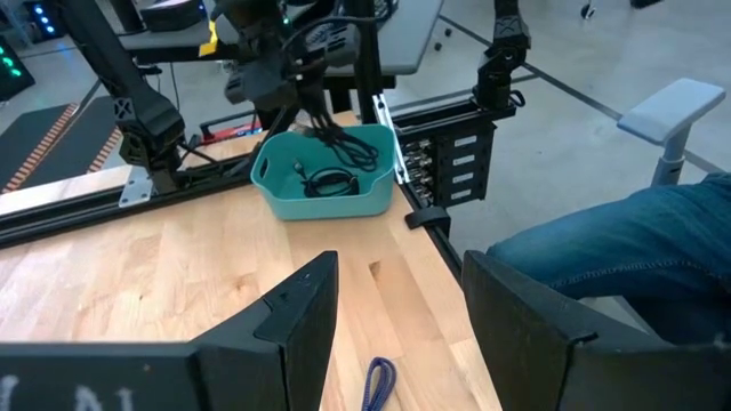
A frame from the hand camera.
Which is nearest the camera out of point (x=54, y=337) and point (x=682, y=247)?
Point (x=54, y=337).

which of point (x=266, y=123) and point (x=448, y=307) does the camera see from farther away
Point (x=266, y=123).

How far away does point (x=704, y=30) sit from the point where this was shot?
~2.961 metres.

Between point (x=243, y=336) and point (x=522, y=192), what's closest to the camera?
Point (x=243, y=336).

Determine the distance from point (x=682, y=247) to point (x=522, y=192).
~1.141 metres.

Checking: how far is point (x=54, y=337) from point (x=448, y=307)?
~0.474 metres.

